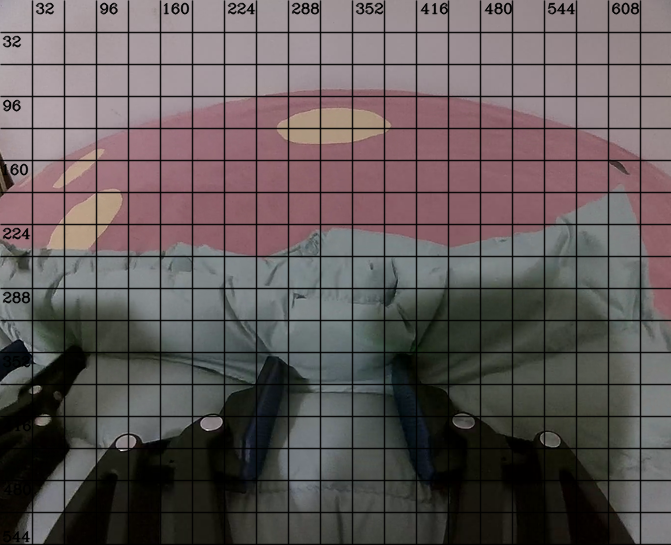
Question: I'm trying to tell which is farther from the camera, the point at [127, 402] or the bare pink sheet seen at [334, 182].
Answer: The bare pink sheet seen at [334, 182], it's more distant.

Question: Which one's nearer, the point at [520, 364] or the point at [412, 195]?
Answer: The point at [520, 364] is closer to the camera.

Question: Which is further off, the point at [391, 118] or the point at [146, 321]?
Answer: The farther one is the point at [391, 118].

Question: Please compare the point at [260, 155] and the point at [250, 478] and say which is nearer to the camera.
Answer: The point at [250, 478] is closer.

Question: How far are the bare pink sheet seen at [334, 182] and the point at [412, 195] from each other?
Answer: Approximately 1.9in.

